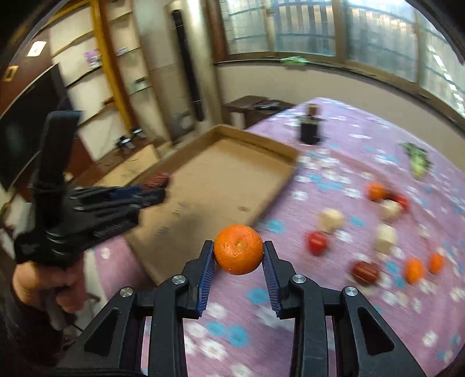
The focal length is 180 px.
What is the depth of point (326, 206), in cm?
26.0
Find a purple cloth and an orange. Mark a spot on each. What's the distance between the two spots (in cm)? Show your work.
Purple cloth: at (317, 292), depth: about 6.4 cm
Orange: at (238, 249), depth: about 10.2 cm
Gap across the image: about 3.5 cm
Depth gap = 10.2 - 6.4 = 3.8 cm
Straight-line distance = sqrt(gap across the image^2 + depth gap^2) = sqrt(3.5^2 + 3.8^2) = 5.2 cm
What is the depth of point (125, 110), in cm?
141.6
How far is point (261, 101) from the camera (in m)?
1.414
